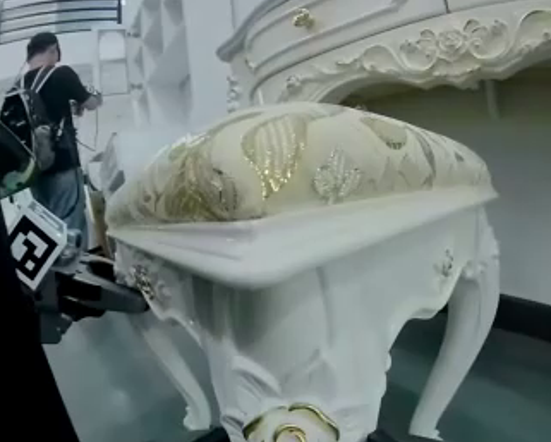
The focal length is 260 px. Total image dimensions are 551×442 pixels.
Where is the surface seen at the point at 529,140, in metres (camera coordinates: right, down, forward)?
(0.545, -0.226, 0.440)

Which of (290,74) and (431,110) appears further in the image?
(431,110)

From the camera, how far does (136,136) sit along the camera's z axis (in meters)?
1.01

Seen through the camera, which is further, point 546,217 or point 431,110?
point 431,110

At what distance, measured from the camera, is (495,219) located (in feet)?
1.75

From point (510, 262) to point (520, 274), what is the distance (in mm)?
42

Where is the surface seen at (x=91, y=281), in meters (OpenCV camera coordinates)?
(-0.215, 0.057, 0.272)

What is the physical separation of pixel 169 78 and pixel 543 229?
2.02 meters

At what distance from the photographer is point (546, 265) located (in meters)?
0.44

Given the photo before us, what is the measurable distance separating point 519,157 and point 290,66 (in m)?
0.53

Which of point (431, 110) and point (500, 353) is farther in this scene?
point (431, 110)

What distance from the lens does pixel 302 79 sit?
43.1 centimetres

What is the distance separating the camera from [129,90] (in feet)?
6.19

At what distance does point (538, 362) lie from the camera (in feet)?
1.19

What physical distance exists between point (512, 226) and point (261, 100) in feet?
2.10

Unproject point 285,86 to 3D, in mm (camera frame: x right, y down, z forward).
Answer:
(14, -234, 457)

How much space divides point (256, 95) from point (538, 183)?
64.8 cm

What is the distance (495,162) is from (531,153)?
8.9 centimetres

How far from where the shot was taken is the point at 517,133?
457 millimetres

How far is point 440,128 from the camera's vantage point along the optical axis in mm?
597

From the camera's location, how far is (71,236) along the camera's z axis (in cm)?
29.6
